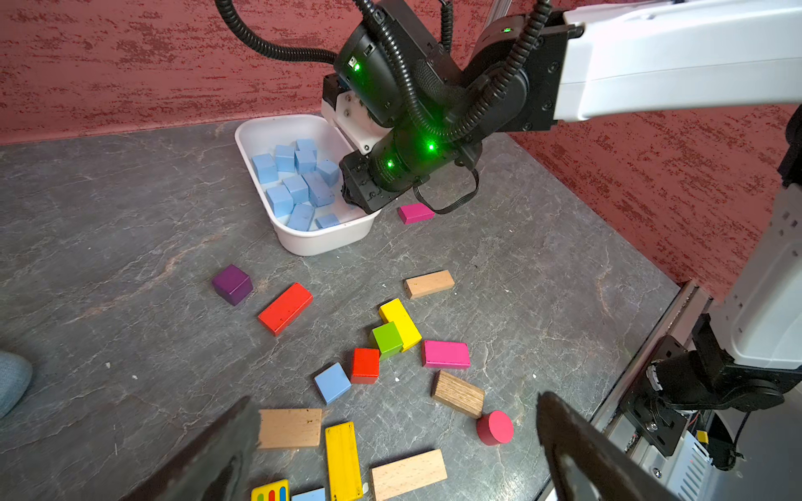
**Question:** sideways offset the scattered blocks seen at (391, 338) vs gripper
Measure in millimeters.
**Answer:** 8 millimetres to the left

**Question:** How far does the white tray seen at (304, 247) sit to either side of the jaws (millimeters)?
**Answer:** 126 millimetres to the left

**Question:** By how much should the gripper move forward to bring its tips level with the scattered blocks seen at (391, 338) (millimeters)?
**Answer:** 193 millimetres

**Question:** Does the TCP fall short of the white tray seen at (304, 247) after 360 millimetres along its heading?
**Answer:** nope

